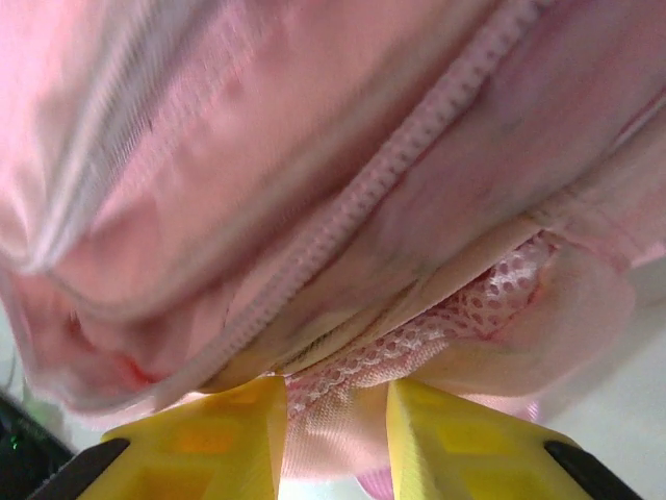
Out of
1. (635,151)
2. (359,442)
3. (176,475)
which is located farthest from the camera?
(359,442)

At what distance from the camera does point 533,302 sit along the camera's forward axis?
92 millimetres

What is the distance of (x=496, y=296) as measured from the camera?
0.092 metres

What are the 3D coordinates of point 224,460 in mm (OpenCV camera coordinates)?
(-16, 31, 59)

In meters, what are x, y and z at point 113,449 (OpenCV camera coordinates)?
(-0.033, 0.030, 0.062)

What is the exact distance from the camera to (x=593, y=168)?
8.3cm

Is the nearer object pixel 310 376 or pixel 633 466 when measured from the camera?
pixel 310 376

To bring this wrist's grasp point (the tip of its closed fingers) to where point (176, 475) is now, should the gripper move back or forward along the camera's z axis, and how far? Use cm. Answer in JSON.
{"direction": "back", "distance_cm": 3.4}

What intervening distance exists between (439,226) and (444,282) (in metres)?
0.013

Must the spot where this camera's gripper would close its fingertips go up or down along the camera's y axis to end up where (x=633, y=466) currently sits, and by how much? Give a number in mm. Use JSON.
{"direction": "down", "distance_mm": 30}

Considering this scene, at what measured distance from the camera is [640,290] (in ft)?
0.363

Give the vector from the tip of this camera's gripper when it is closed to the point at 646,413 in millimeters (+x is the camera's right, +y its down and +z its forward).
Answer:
(88, 13, 21)

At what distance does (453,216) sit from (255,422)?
55mm

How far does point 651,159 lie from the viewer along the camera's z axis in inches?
3.19

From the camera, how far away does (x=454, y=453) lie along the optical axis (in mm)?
62

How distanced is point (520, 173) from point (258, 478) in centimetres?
7.5

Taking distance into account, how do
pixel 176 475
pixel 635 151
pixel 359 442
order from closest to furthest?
pixel 176 475 < pixel 635 151 < pixel 359 442

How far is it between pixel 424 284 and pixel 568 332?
0.035 meters

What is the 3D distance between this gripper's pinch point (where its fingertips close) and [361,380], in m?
0.007

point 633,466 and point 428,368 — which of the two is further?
point 633,466

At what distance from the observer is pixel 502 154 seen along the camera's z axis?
8.2 cm

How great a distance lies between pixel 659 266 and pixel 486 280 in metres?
0.054

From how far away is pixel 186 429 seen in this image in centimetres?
7.1

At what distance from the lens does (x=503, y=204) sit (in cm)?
8.5

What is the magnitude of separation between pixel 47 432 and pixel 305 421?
0.373 meters

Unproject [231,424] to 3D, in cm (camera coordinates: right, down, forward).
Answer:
(-1.7, 3.0, 7.1)
